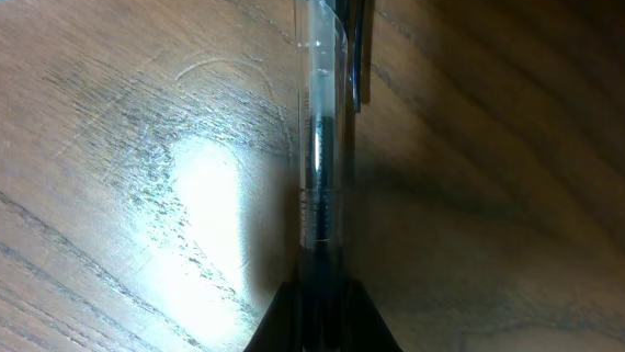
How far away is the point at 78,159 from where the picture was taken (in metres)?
0.09

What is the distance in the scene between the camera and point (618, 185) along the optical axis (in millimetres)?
86

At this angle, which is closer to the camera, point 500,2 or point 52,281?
point 500,2

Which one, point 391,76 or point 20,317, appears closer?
point 391,76

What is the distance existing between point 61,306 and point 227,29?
3.54 inches

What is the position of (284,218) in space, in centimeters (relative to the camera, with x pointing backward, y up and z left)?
(-9.1, -1.1, 0.7)

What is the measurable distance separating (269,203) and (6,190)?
2.71 inches

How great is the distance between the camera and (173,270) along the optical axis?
9.7 centimetres

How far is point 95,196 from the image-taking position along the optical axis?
0.09 meters

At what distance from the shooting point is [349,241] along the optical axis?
92 millimetres

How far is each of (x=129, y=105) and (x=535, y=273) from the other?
0.366 ft

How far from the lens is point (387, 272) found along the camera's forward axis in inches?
3.70

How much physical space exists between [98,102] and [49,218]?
35 mm

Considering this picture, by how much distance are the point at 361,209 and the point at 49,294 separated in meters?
0.09

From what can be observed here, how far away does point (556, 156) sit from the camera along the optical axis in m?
0.09

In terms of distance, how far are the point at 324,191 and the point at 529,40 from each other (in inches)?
2.26

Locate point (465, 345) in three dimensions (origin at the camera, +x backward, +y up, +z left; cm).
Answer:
(-9.9, -4.8, -4.3)

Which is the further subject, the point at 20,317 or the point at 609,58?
the point at 20,317

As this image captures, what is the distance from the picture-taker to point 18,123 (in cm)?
8.8

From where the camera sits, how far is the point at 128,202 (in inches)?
3.64

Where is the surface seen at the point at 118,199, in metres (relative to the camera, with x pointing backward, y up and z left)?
(-0.092, -0.006, 0.050)
